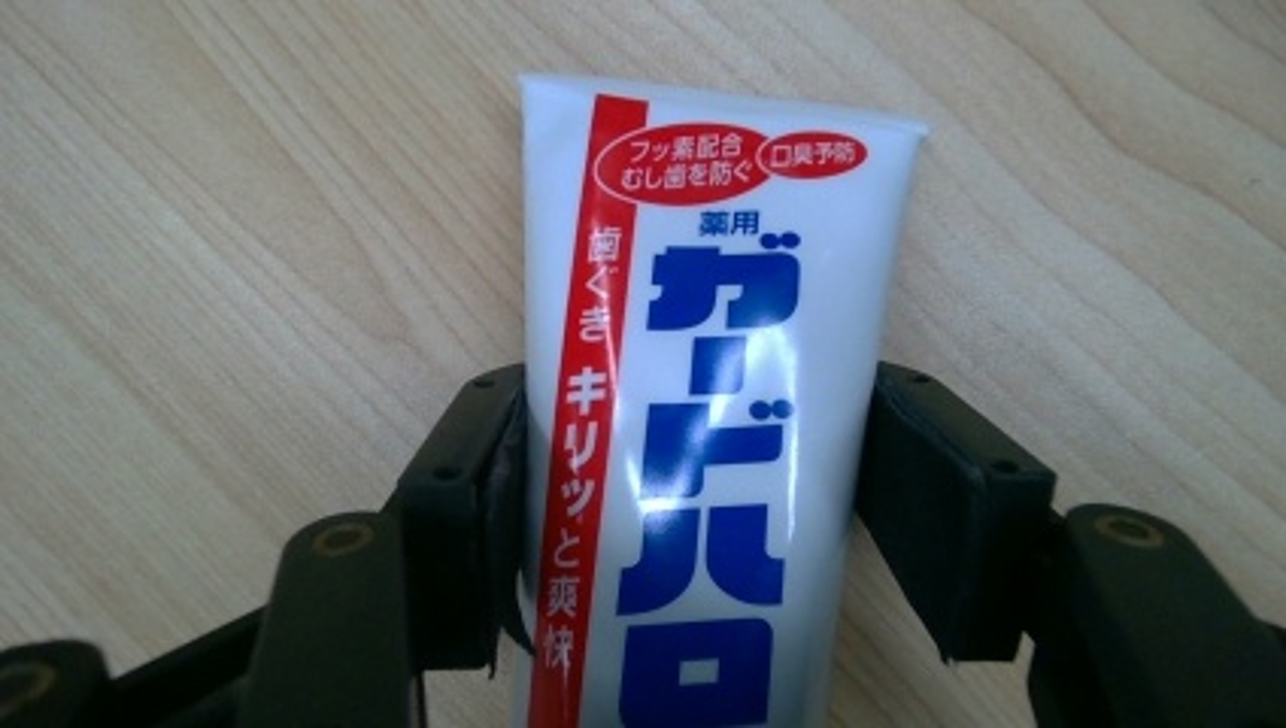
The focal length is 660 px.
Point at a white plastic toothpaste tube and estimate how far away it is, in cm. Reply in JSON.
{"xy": [717, 201], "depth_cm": 7.8}
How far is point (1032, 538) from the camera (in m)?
0.067
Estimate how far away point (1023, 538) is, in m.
0.067
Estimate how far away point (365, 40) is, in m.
0.109
